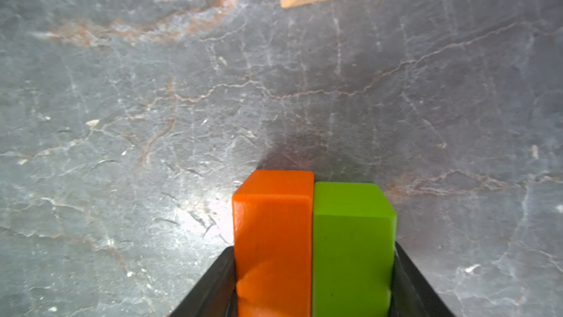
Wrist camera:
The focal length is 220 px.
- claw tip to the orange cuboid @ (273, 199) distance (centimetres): 3.8
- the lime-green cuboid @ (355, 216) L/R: right
